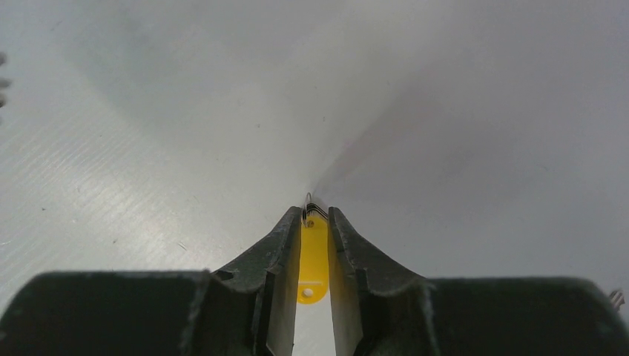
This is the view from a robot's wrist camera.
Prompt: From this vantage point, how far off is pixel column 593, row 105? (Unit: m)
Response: 0.168m

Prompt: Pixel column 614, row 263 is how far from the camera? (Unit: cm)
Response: 18.0cm

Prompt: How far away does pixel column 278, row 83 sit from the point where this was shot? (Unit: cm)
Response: 15.7cm

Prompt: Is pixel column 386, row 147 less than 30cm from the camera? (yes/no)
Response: yes

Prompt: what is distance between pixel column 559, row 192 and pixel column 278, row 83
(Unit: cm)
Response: 16.2cm

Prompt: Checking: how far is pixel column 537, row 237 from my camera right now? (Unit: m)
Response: 0.175m

